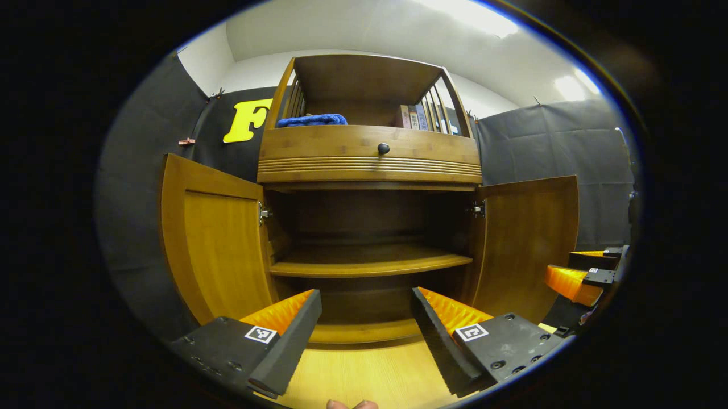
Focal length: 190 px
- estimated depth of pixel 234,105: 9.7 inches
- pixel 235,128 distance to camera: 9.9 inches
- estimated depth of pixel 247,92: 10.0 inches
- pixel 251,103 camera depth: 10.1 inches
